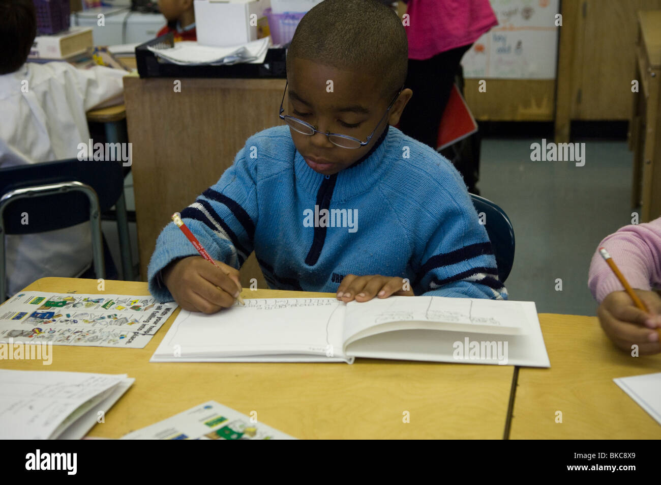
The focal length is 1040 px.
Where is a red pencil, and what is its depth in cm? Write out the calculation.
Position in the image: (198, 245)
Edges: (173, 214), (244, 304)
Size in the image = √((244 - 173)² + (304 - 214)²) = 115 px
Physical size ≈ 13.6 cm
Depth = focal length · physical size / size in the image = 1040 · 13.6 / 115 = 123.0 cm
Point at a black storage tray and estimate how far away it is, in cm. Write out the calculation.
Position in the image: (207, 70)
Edges: (136, 60), (284, 68)
Size in the image = √((284 - 136)² + (68 - 60)²) = 148 px
Physical size ≈ 28.8 cm
Depth = focal length · physical size / size in the image = 1040 · 28.8 / 148 = 202.4 cm
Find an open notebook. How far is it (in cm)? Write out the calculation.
Position in the image: (359, 333)
Edges: (167, 333), (541, 333)
Size in the image = 541 - 167 = 374 px
Physical size ≈ 39.7 cm
Depth = focal length · physical size / size in the image = 1040 · 39.7 / 374 = 110.4 cm
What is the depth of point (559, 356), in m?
1.095
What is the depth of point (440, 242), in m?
1.312
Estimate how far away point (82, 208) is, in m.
1.888
